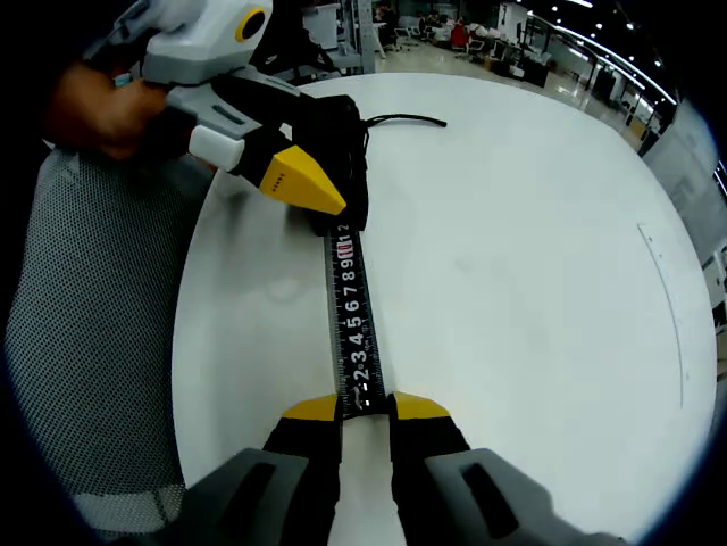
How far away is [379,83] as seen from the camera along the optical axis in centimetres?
32.7

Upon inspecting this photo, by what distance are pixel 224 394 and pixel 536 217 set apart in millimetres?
293

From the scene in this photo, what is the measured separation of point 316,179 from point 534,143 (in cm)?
32.1

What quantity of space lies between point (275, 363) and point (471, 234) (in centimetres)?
16.8

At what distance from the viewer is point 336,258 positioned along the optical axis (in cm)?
15.9

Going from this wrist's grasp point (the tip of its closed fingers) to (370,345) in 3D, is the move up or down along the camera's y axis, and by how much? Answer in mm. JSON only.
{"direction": "up", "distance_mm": 26}

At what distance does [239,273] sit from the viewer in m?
0.168

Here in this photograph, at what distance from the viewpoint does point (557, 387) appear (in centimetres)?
11.6

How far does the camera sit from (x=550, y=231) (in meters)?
0.171

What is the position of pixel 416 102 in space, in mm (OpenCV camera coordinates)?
(73, -262, 280)

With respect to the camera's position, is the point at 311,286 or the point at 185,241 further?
the point at 185,241

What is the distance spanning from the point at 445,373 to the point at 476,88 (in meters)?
0.513

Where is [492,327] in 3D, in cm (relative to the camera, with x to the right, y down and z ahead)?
(8.2, 3.1, 14.0)

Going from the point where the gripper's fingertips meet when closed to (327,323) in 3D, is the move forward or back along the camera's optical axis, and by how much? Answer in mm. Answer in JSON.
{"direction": "forward", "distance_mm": 23}

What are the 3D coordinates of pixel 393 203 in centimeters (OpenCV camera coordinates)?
(2.2, -6.3, 18.8)

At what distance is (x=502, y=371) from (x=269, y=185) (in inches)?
6.93

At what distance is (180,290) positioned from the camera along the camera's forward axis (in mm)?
166

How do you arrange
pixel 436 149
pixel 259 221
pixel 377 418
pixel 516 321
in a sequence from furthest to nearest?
pixel 436 149 → pixel 259 221 → pixel 516 321 → pixel 377 418

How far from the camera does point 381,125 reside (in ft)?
0.816

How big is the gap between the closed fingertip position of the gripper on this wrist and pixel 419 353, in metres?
0.035

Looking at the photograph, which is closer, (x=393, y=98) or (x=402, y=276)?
(x=402, y=276)

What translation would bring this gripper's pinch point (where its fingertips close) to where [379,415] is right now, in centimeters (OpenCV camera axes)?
(0.3, 1.3, -0.8)

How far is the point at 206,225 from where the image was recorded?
0.195 metres

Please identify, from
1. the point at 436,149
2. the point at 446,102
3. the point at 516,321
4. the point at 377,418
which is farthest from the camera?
the point at 446,102

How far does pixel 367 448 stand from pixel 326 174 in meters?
0.165

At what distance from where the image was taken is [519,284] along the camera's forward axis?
151 mm

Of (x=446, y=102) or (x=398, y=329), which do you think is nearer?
(x=398, y=329)
